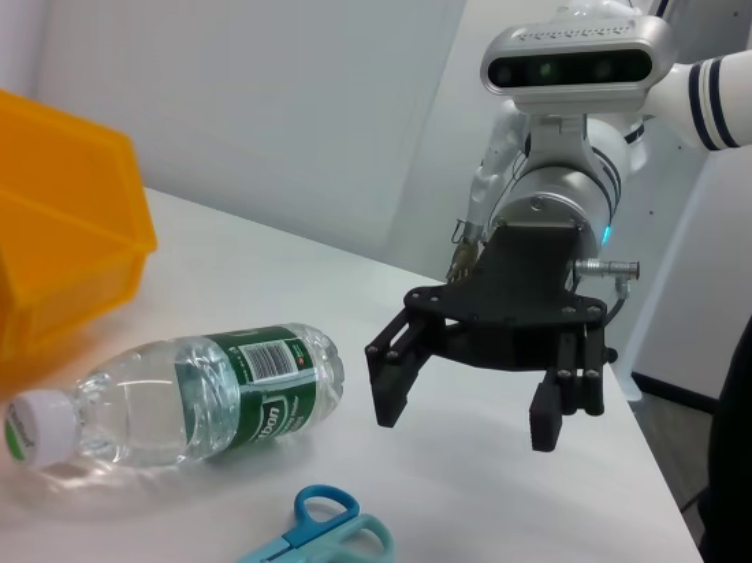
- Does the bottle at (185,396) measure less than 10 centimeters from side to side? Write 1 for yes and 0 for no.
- 1
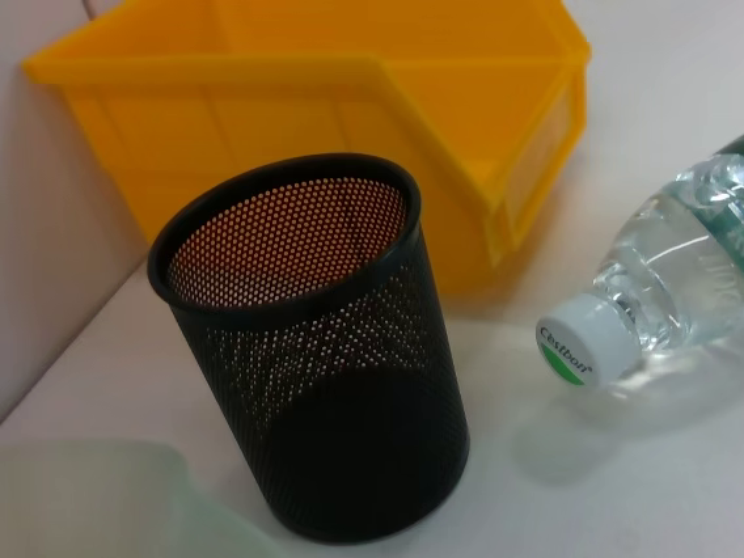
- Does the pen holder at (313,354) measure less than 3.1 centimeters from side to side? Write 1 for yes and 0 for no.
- 0
